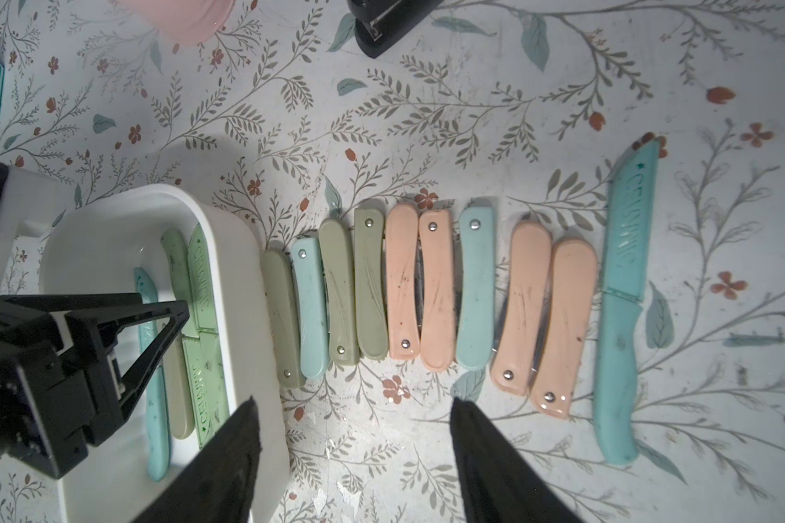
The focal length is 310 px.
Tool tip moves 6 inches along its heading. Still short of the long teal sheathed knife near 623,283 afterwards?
no

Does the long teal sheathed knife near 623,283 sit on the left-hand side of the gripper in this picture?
no

